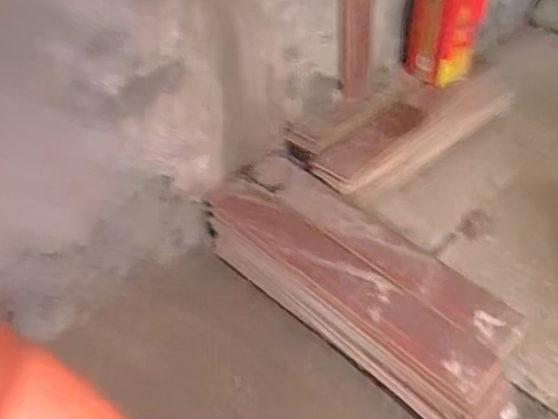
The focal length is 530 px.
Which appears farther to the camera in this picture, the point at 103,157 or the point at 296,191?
the point at 296,191

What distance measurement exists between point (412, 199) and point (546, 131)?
422 mm

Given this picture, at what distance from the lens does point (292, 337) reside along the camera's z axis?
128.8 centimetres

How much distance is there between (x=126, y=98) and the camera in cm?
112.3

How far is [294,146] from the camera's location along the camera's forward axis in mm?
1451

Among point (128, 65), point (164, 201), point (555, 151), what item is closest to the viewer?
point (128, 65)

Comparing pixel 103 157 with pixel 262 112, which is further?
pixel 262 112

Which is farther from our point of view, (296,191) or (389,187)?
(389,187)

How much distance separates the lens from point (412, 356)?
3.403 ft

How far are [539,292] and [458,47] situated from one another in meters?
0.716

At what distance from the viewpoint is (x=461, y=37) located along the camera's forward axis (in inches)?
57.09

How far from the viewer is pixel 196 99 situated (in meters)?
1.304

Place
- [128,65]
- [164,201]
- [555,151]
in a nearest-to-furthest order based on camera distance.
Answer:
[128,65] → [164,201] → [555,151]

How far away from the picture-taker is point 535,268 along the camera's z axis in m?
1.284

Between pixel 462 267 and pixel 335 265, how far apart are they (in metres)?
0.344

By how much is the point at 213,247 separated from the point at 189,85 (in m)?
0.412

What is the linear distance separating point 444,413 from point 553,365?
0.281m

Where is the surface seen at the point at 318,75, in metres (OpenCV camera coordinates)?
(0.112, -0.375, 1.499)

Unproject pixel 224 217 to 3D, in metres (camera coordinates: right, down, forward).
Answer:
(-0.139, 0.021, 1.379)

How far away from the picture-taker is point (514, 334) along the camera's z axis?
106.6 centimetres

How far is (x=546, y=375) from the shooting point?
3.501ft

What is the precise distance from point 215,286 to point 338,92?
645mm

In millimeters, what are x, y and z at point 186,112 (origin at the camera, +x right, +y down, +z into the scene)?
(-217, -231, 1288)
